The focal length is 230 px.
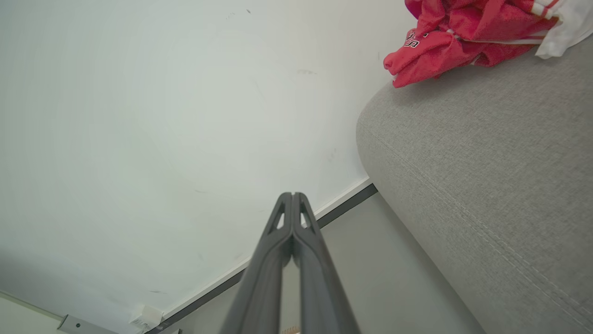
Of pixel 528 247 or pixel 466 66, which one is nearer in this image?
pixel 528 247

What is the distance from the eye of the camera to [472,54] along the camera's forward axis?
23.3 centimetres

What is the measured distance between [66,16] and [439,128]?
2.276 feet

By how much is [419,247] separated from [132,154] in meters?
0.756

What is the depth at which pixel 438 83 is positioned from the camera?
11.66 inches

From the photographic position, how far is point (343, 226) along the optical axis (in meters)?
0.733

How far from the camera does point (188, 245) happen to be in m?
0.753

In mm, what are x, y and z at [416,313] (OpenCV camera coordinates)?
(251, 263, 453)

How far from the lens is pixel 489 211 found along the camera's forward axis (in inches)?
7.33

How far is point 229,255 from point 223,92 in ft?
1.799

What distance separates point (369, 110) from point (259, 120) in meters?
0.273

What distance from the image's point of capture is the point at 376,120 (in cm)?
37.8

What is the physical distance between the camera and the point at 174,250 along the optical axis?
0.759 m

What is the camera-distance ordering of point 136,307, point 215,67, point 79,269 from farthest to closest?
point 136,307 > point 79,269 > point 215,67

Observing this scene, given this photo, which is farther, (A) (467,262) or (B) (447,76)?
(B) (447,76)

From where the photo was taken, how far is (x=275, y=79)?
522 mm

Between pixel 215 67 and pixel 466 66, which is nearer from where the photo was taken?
pixel 466 66

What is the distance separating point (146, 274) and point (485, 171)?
99.0cm

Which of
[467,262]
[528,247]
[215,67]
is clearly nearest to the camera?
[528,247]

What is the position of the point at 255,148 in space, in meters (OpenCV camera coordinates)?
(-0.105, -0.100, 0.605)

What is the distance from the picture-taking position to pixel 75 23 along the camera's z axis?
0.419 m

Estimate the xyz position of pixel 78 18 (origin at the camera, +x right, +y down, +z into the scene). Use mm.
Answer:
(-430, -332, 416)

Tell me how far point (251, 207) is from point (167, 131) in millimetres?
309
